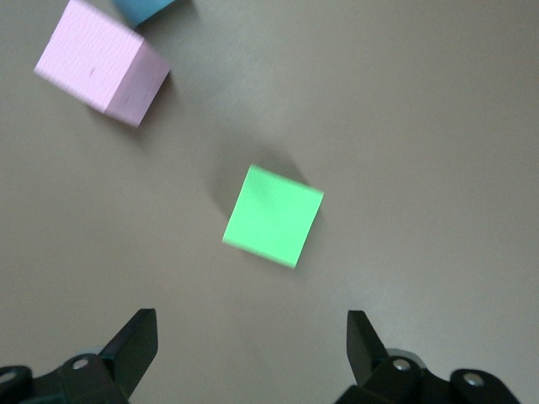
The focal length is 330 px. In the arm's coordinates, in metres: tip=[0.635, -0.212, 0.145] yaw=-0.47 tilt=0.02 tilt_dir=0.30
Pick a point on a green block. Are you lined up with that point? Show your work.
Green block: at (275, 208)
Spot straight below the gripper: (259, 259)
Gap right in the picture ~ 0.015 m
Gap up in the picture ~ 0.054 m
Picture right, in the arm's axes = (cos(yaw), sin(yaw)) = (cos(-0.47), sin(-0.47)) = (0.892, -0.453)
Picture up, in the arm's axes = (-sin(yaw), cos(yaw)) = (0.453, 0.892)
Move = gap right * picture right + gap up * picture up = 0.015 * (0.892, -0.453) + 0.054 * (0.453, 0.892) = (0.038, 0.041) m
New position = tip + move = (0.635, -0.212) + (0.038, 0.041) = (0.673, -0.171) m
Distance to move = sqrt(0.038**2 + 0.041**2) = 0.056 m
Lined up (within 0.02 m)? 0.056 >= 0.02, so no
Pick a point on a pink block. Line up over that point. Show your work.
Pink block: at (94, 58)
Spot straight below the gripper: (259, 259)
Gap right in the picture ~ -0.116 m
Gap up in the picture ~ 0.168 m
Picture right, in the arm's axes = (cos(yaw), sin(yaw)) = (cos(-0.47), sin(-0.47)) = (0.892, -0.453)
Picture up, in the arm's axes = (-sin(yaw), cos(yaw)) = (0.453, 0.892)
Move = gap right * picture right + gap up * picture up = -0.116 * (0.892, -0.453) + 0.168 * (0.453, 0.892) = (-0.027, 0.202) m
New position = tip + move = (0.635, -0.212) + (-0.027, 0.202) = (0.608, -0.010) m
Distance to move = sqrt((-0.027)**2 + 0.202**2) = 0.204 m
Lined up already (within 0.02 m)? 0.204 >= 0.02, so no
